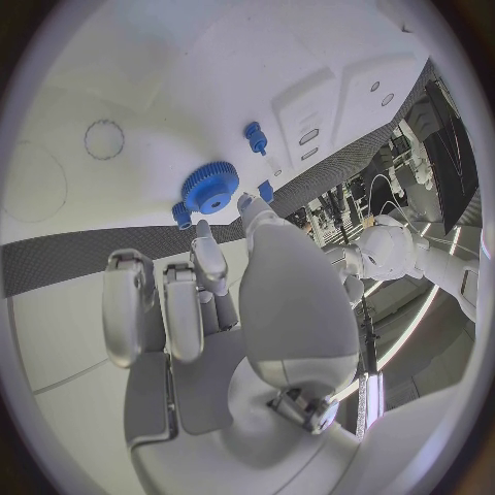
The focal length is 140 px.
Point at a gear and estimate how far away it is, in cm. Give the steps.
Location: (211, 189)
Edges: (185, 203), (236, 172)
Size in pixels = √((236 - 185)² + (203 - 172)²) = 60 px
Actual size ≈ 5.7 cm
Depth = focal length · actual size / size in pixels = 140 · 5.7 / 60 = 13.3 cm
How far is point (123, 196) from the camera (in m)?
0.089
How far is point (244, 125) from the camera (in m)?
0.094
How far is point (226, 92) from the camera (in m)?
0.064
